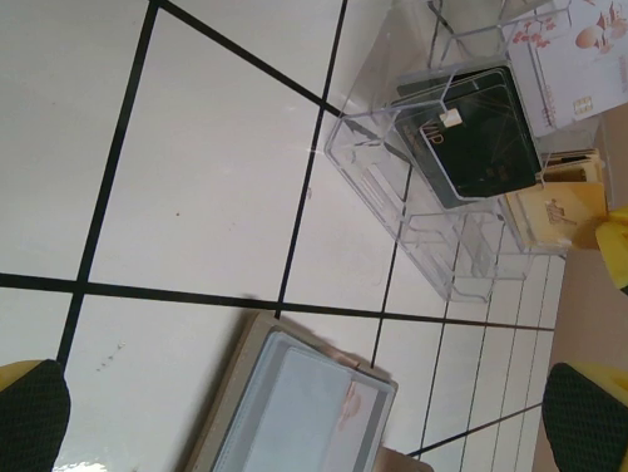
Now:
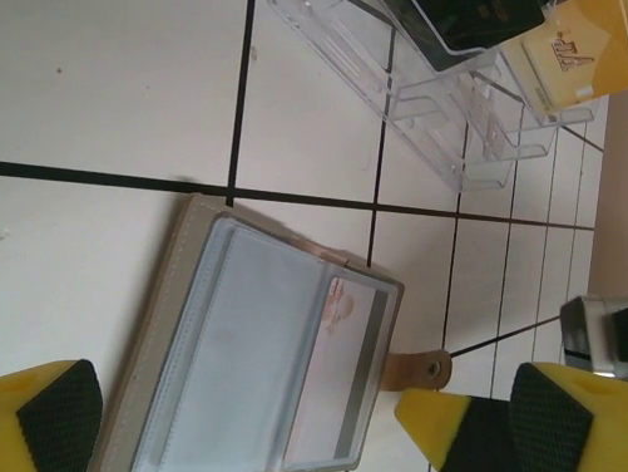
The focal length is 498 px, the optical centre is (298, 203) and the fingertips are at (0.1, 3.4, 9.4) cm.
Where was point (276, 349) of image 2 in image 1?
[300, 443]
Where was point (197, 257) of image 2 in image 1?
[253, 364]
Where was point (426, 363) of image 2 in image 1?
out of view
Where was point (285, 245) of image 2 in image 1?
[316, 352]
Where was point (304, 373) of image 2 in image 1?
[318, 464]
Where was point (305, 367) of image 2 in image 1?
[320, 459]
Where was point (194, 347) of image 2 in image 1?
[249, 446]
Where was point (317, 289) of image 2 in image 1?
[335, 391]
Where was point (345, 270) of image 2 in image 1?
[356, 373]
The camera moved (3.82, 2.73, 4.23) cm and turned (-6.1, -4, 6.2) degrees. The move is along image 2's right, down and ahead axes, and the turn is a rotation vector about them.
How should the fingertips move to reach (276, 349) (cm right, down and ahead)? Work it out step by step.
Same point in image 1: (300, 443)
Lens distortion: small
With the camera's turn undone = (300, 443) rotated by (6.1, 4, -6.2) degrees = (356, 378)
Disparity in x = 356 - 276 = 80 px
Pixels from centre = 356 - 298 = 58 px
Depth = (focal length · move right - pixels from centre · move ahead) / disparity = (498 · 3.82 - 58 · 4.23) / 80 = (1902.36 - 245.34) / 80 = 1657.02 / 80 = 20.7 cm
Right of the camera = (x - centre x) · depth / focal length = (276 - 298) · 20.7 / 498 = -0.9 cm
Down from the camera = (y - centre y) · depth / focal length = (349 - 203) · 20.7 / 498 = 6.1 cm
From the fingertips = (right, down, depth) - fingertips = (-0.9, 6.1, 20.7) - (0.1, 3.4, 9.4) = (-1.0, 2.7, 11.3) cm
If I closed now, would that point be between the fingertips? no
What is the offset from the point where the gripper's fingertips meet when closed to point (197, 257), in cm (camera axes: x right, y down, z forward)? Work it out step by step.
Same point in image 1: (253, 364)
Lens distortion: small
With the camera's turn undone = (253, 364) rotated by (6.1, 4, -6.2) degrees = (303, 309)
Disparity in x = 303 - 197 = 106 px
Pixels from centre = 303 - 298 = 5 px
Depth = (focal length · move right - pixels from centre · move ahead) / disparity = (498 · 3.82 - 5 · 4.23) / 106 = (1902.36 - 21.15) / 106 = 1881.21 / 106 = 17.7 cm
Right of the camera = (x - centre x) · depth / focal length = (197 - 298) · 17.7 / 498 = -3.6 cm
Down from the camera = (y - centre y) · depth / focal length = (257 - 203) · 17.7 / 498 = 1.9 cm
From the fingertips = (right, down, depth) - fingertips = (-3.6, 1.9, 17.7) - (0.1, 3.4, 9.4) = (-3.7, -1.5, 8.3) cm
If I closed now, would that point be between the fingertips? no
